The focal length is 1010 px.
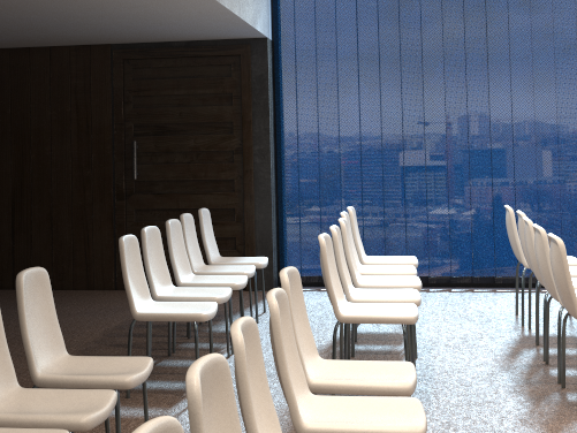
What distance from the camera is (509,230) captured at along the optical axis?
8109mm

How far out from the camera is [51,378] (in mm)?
4311

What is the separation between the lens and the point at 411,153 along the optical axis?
32.4 ft

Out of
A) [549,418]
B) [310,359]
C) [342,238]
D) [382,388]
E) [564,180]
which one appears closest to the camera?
[382,388]

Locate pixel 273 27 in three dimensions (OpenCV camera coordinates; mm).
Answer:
(-147, -1906, 10054)

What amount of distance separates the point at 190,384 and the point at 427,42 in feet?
25.6

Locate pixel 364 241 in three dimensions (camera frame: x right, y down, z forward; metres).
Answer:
(0.73, 0.23, 9.99)

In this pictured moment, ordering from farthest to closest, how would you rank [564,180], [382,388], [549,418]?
[564,180] > [549,418] > [382,388]

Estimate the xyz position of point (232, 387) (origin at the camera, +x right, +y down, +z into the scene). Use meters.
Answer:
(-0.15, 0.45, 2.76)

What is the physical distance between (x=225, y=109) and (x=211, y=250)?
73.5 inches

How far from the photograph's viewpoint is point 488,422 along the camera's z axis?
212 inches

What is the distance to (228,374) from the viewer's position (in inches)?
108

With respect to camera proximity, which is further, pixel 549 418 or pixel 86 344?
pixel 86 344

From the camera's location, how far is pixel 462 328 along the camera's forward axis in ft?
26.0

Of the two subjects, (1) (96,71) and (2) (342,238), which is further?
(1) (96,71)

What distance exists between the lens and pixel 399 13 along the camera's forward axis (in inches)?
385

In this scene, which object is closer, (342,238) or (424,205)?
(342,238)

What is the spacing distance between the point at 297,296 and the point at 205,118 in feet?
18.3

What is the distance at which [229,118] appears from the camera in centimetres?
987

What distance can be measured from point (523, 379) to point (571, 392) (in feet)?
1.19

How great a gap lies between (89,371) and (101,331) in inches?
137

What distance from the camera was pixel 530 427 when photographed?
528 centimetres

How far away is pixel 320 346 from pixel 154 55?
12.8 ft
